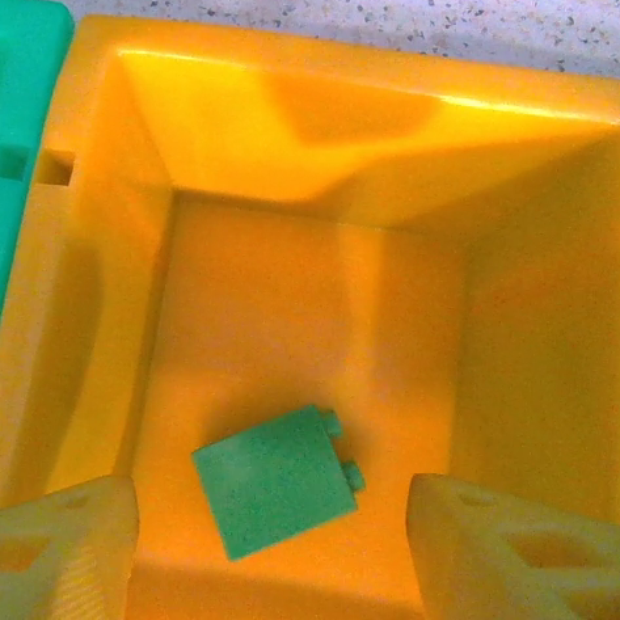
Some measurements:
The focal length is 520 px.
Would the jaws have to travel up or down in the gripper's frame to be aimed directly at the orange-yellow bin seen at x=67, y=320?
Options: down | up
up
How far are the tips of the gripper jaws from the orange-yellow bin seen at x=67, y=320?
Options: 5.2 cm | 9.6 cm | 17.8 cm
5.2 cm
